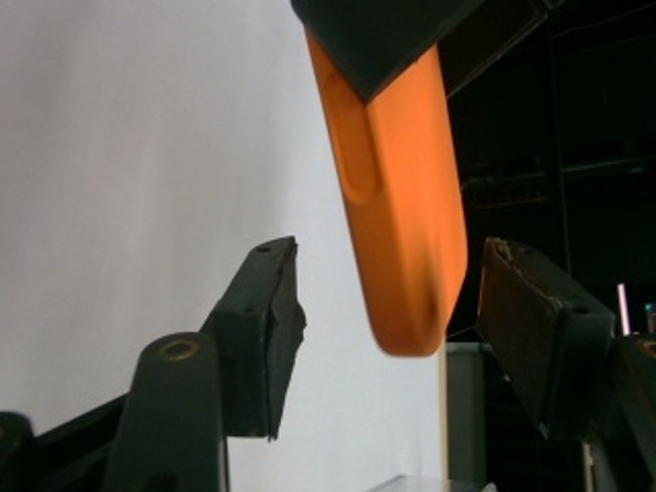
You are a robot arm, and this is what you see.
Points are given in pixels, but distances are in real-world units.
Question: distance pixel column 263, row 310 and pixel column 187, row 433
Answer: Just about 0.022 m.

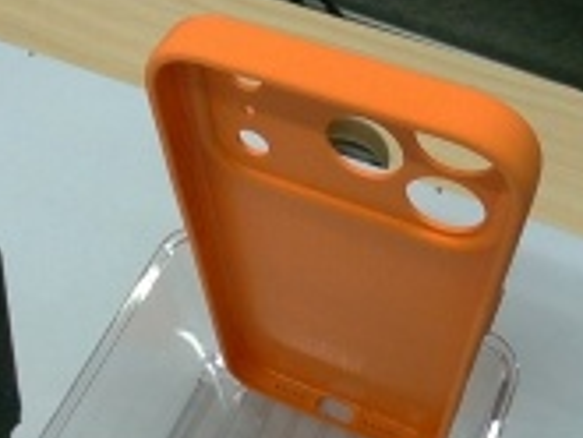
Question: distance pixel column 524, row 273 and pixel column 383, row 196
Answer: Just about 0.142 m.

